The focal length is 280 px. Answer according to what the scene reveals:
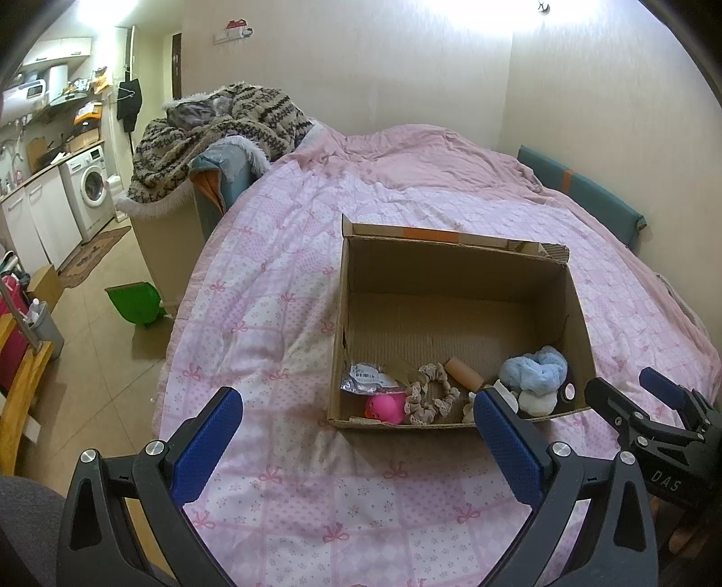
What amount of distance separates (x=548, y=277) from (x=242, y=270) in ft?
1.443

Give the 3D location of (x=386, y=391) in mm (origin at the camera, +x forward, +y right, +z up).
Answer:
(274, 29, -85)

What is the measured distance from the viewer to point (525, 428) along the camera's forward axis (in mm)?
74

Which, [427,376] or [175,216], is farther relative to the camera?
[175,216]

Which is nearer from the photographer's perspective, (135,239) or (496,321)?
(496,321)

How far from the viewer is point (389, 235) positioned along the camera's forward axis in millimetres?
454

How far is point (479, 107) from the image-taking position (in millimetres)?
1383

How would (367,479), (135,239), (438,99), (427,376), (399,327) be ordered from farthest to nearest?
(135,239) → (438,99) → (399,327) → (427,376) → (367,479)

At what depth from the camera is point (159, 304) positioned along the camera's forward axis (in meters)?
0.901

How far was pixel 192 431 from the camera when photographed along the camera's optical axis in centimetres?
7.3

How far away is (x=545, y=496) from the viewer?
46 mm

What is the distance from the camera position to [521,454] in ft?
0.218

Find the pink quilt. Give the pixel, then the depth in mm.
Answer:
[315,519], 199 mm

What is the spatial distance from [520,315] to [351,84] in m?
1.626

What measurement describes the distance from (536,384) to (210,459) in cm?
28.5

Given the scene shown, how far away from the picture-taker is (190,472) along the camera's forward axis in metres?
0.062

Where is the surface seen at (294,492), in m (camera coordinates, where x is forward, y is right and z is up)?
(0.219, -0.060, -0.177)

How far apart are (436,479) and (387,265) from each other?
9.54 inches
